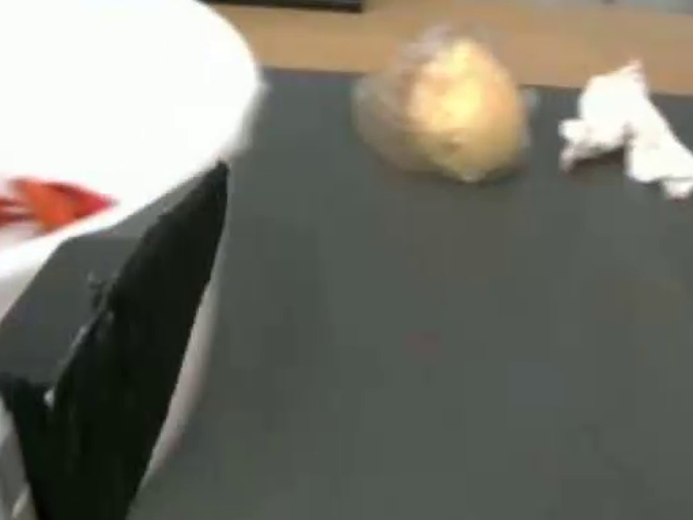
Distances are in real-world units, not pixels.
| Euclidean distance the point at (x=214, y=358) to the point at (x=283, y=125) | 0.192 meters |
| the point at (x=504, y=55) depth from viewpoint | 0.598 meters |
| the point at (x=470, y=132) range from camera | 0.380 meters |
| farther of the point at (x=371, y=123) and the point at (x=214, y=358) | the point at (x=371, y=123) |
| the point at (x=560, y=496)/the point at (x=283, y=125) farther from lens | the point at (x=283, y=125) |
